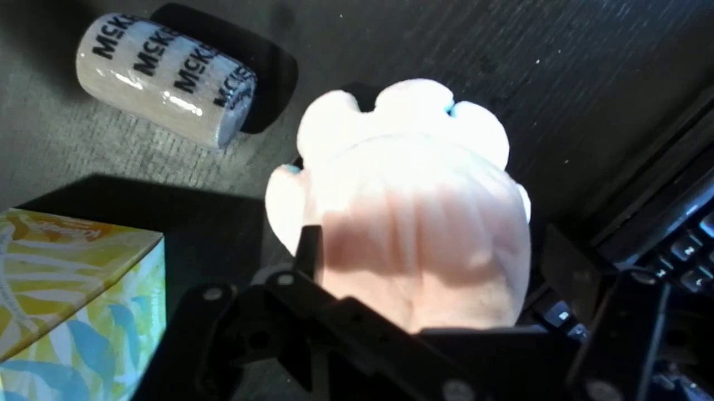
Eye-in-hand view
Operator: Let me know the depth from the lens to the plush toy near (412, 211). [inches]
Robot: 6.8 in
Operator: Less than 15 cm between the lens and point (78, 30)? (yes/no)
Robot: no
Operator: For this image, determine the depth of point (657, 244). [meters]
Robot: 0.237 m
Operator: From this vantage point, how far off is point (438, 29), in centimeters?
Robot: 23.4 cm
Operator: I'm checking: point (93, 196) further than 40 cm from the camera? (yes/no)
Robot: no
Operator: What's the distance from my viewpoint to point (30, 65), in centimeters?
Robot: 26.0 cm
